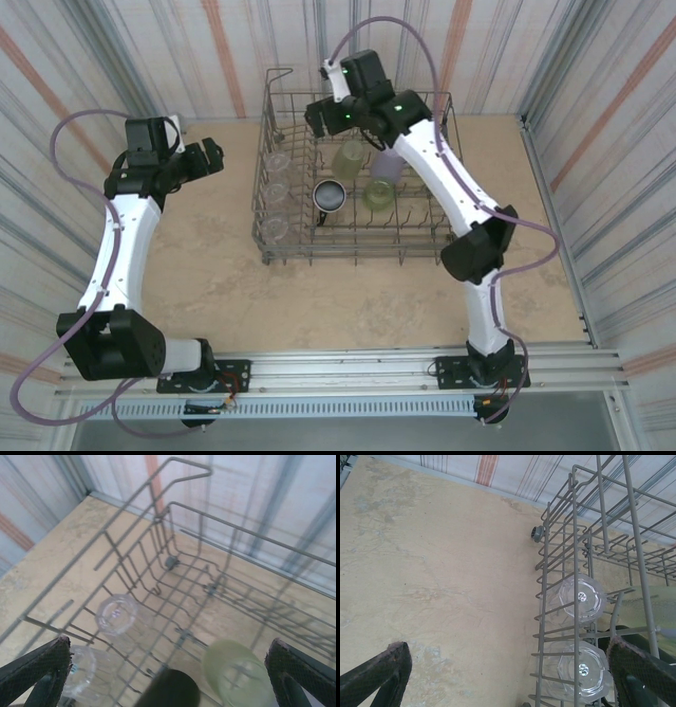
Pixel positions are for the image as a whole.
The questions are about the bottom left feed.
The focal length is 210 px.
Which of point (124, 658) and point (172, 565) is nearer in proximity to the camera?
point (124, 658)

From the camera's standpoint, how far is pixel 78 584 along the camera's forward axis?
493 millimetres

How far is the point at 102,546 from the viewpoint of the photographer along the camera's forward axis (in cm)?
54.0

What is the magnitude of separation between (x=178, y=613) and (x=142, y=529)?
25.2cm

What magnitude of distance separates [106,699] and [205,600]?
26.3cm

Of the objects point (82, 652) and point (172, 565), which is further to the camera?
point (172, 565)

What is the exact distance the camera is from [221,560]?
0.476 meters

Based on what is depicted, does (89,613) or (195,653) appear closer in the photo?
(195,653)

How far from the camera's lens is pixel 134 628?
31.9 centimetres

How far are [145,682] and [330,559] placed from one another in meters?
0.407

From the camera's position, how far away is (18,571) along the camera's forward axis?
1.750 ft

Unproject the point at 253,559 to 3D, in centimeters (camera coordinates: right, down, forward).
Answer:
(20.1, -4.6, 47.6)

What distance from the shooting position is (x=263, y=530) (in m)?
0.419

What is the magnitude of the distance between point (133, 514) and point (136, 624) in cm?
36.8

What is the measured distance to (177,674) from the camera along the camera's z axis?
0.314 m

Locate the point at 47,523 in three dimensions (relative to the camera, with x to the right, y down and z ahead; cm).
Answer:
(-37.0, -17.3, 63.7)

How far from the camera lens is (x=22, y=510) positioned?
1.848ft
